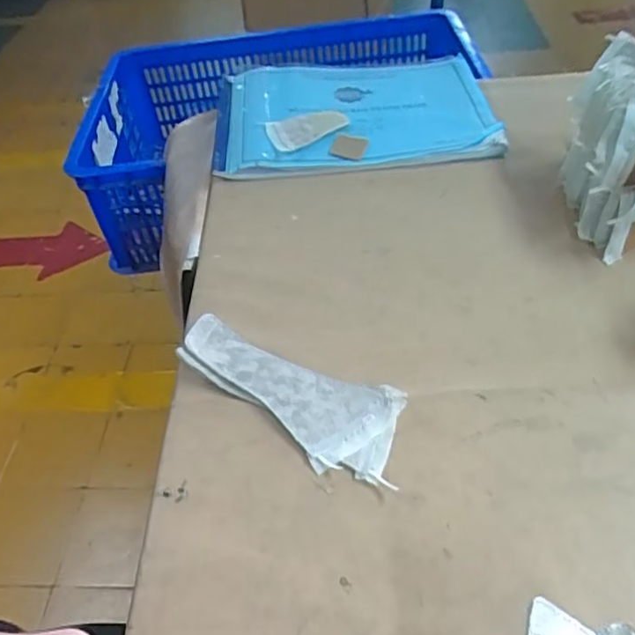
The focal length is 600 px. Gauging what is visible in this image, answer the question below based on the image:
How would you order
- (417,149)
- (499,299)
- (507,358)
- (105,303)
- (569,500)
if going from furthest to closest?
(105,303)
(417,149)
(499,299)
(507,358)
(569,500)

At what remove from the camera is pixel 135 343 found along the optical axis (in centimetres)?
138.7

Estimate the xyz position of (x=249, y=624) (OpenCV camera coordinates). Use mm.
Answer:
(-36, 161, 314)

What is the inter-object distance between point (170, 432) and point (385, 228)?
0.813ft

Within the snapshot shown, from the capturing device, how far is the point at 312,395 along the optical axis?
0.402 m

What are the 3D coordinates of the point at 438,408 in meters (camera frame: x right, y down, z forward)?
(0.080, 0.060, 0.400)

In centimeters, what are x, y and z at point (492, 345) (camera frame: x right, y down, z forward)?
(12.4, 2.0, 42.7)

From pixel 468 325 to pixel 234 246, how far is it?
21.2 centimetres

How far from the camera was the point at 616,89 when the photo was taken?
1.524ft

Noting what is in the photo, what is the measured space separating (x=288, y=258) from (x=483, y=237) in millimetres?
164

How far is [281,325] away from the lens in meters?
0.460

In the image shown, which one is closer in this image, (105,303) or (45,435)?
(45,435)

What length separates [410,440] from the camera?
0.385m

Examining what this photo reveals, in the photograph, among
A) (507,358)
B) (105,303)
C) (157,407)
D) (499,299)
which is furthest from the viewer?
(105,303)

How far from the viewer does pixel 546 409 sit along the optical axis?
0.389 meters

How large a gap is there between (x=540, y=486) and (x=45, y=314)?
1.407 m

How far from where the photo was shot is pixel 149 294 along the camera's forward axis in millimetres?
1486

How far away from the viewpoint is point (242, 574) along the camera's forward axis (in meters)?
0.331

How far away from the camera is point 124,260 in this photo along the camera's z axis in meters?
0.880

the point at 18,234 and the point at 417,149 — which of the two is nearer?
the point at 417,149

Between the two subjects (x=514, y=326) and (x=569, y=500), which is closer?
(x=569, y=500)

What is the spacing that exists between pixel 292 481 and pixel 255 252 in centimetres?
22.0

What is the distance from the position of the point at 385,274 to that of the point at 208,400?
17.5 centimetres
